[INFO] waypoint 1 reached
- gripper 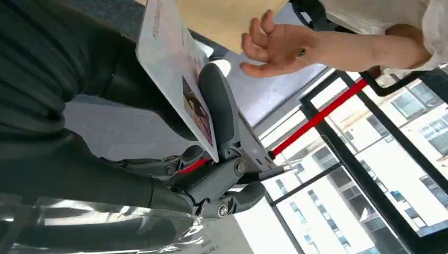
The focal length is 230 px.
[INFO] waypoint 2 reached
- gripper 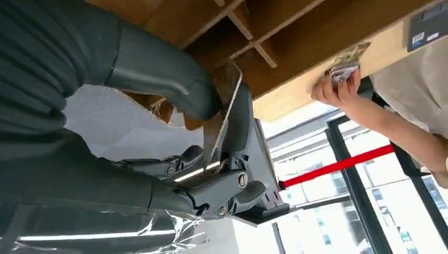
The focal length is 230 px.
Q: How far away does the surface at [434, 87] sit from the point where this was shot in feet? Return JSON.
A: {"result_ft": 2.0}
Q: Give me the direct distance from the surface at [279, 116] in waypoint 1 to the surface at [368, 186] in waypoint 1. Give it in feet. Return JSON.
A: {"result_ft": 4.6}
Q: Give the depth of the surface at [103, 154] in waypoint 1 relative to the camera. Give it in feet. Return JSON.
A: {"result_ft": 6.9}
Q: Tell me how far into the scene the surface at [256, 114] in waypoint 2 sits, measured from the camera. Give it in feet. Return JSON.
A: {"result_ft": 1.9}
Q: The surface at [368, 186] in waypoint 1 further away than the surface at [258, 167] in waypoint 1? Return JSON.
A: {"result": true}
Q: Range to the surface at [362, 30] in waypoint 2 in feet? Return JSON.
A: {"result_ft": 0.4}
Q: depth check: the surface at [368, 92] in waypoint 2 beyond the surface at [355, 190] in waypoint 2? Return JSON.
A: {"result": false}
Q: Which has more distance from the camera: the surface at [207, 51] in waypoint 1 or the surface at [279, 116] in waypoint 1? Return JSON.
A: {"result": "surface at [279, 116] in waypoint 1"}
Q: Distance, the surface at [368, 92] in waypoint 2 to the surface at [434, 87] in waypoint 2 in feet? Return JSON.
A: {"result_ft": 0.6}
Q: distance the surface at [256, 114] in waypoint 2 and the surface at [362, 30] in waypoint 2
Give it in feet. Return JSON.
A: {"result_ft": 1.5}
